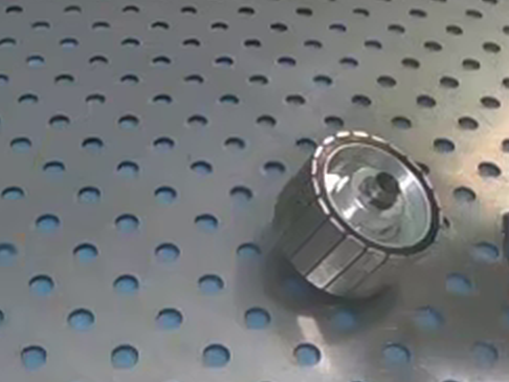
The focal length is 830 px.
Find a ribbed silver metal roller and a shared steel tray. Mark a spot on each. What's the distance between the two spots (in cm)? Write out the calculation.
Ribbed silver metal roller: at (357, 213), depth ≈ 19.9 cm
Shared steel tray: at (82, 19), depth ≈ 29.5 cm
Difference in the image plane ≈ 9.9 cm
Depth difference = 29.5 − 19.9 = 9.6 cm
Straight-line distance = √(difference in the image plane² + depth difference²) = √(9.9² + 9.6²) = 13.8 cm
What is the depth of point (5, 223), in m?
0.220
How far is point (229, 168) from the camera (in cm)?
23.9
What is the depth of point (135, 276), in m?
0.208
